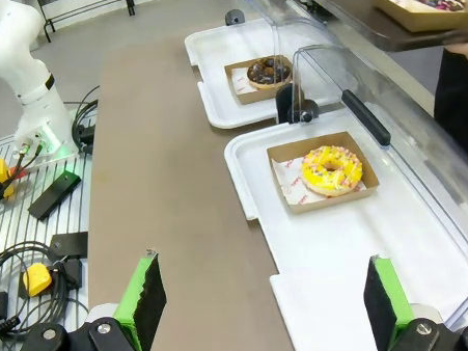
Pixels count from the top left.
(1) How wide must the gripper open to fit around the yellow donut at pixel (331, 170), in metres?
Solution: 0.092
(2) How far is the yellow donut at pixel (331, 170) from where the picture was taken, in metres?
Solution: 0.568
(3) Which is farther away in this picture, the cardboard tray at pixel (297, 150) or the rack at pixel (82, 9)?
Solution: rack
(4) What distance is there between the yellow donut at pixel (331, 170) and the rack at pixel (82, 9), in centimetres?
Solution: 407.8
